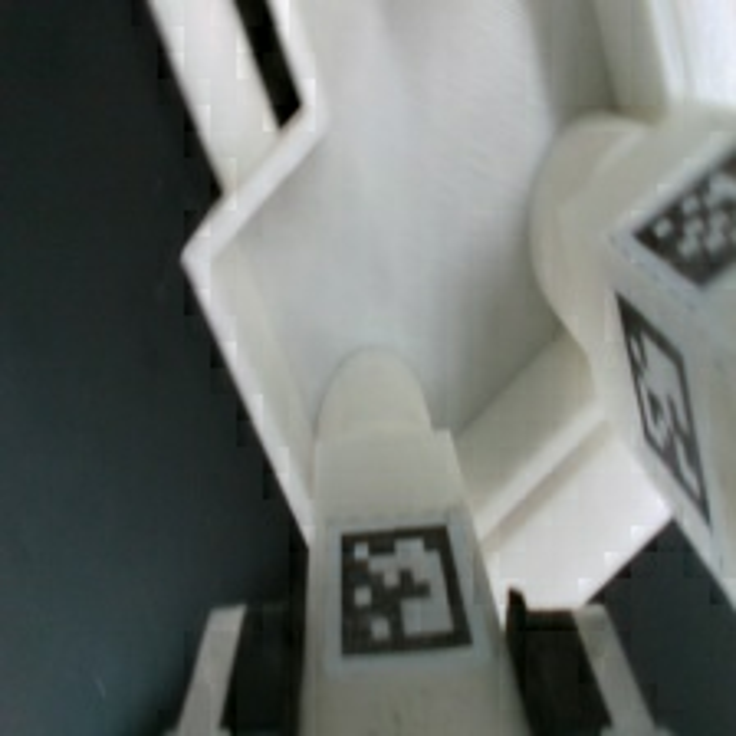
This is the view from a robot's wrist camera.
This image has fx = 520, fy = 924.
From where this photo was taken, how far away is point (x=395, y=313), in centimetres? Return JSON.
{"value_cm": 14.5}

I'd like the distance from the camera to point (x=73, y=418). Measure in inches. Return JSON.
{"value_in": 5.7}

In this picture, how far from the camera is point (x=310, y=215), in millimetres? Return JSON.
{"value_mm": 138}

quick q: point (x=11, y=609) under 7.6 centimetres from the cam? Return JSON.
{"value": false}

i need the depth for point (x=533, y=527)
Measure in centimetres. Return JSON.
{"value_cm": 13.0}

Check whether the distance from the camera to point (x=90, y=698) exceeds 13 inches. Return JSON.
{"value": false}

